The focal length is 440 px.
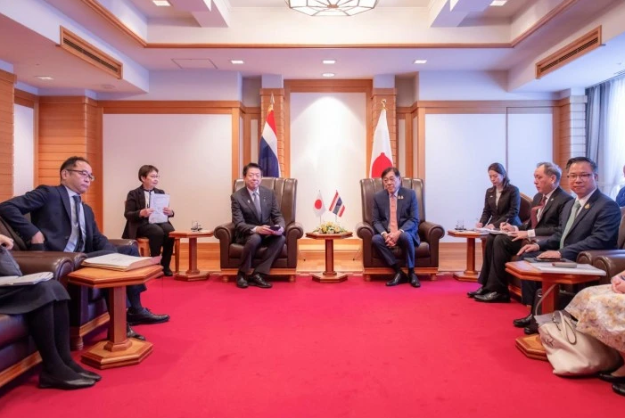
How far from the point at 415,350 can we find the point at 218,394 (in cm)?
125

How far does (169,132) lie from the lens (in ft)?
22.7

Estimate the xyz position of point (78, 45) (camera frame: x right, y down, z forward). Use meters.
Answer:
(-2.62, -1.84, 4.96)

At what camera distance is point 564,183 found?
257 inches

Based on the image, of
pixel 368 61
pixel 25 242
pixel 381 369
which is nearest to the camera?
pixel 381 369

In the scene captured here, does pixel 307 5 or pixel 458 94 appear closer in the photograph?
pixel 307 5

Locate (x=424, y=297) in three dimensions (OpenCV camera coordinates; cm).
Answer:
(108, 85, 418)

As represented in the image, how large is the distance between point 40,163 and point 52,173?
24cm

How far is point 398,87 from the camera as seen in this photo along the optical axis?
7289 millimetres

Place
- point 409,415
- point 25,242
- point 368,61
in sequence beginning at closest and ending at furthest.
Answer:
point 409,415, point 25,242, point 368,61

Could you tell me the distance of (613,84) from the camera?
5.86m

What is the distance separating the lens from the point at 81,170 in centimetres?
307

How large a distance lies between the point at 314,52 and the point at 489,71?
2879mm

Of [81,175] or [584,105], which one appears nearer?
[81,175]

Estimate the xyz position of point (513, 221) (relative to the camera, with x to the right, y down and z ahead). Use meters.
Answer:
(2.17, 0.13, 4.66)

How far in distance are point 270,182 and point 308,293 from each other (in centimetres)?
169

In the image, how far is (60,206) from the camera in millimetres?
3056

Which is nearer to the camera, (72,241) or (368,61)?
(72,241)

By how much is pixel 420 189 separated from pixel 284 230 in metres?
1.79

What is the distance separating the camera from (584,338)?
7.75 feet

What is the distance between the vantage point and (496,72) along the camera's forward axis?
675 centimetres

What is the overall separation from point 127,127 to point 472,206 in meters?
5.58

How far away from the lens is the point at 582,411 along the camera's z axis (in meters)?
1.96
